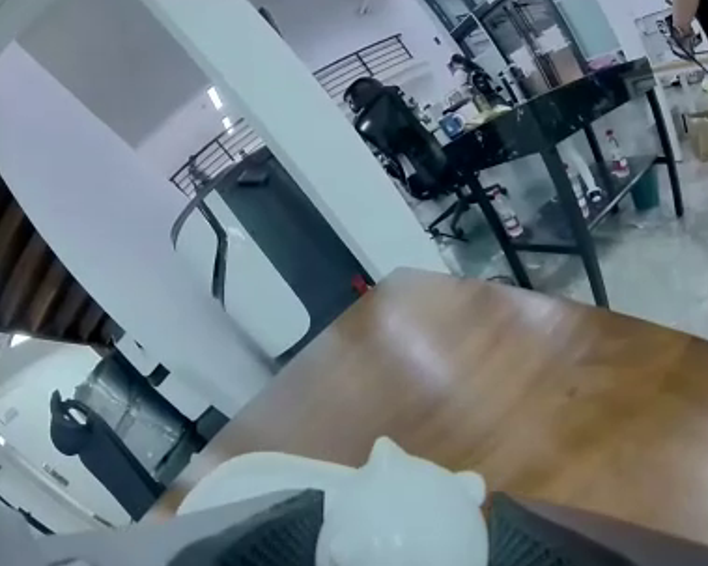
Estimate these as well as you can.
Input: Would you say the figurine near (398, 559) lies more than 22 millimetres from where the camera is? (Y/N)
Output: Y
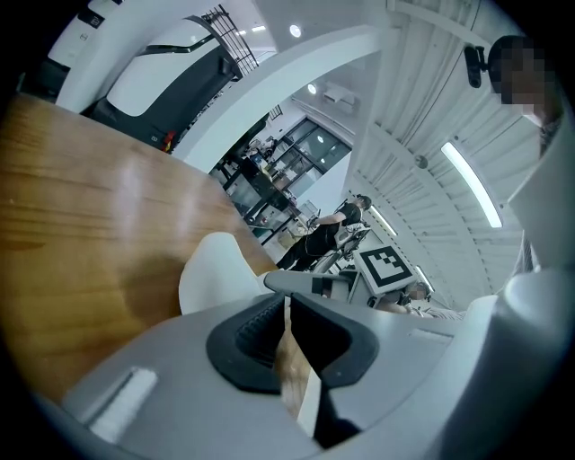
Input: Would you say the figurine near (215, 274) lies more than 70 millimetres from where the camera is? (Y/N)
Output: Y
